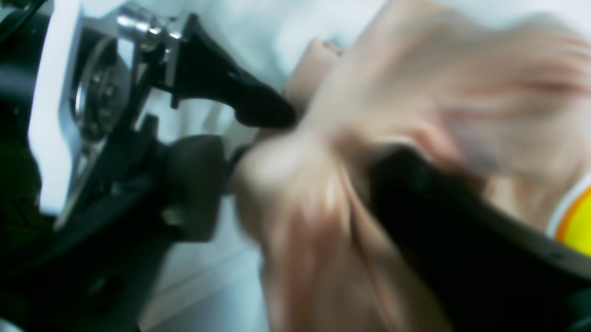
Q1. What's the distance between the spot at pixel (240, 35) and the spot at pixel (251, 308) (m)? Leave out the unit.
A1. 0.240

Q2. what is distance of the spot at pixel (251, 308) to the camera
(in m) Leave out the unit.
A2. 0.198

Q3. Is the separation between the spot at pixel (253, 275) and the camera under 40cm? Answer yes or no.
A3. yes

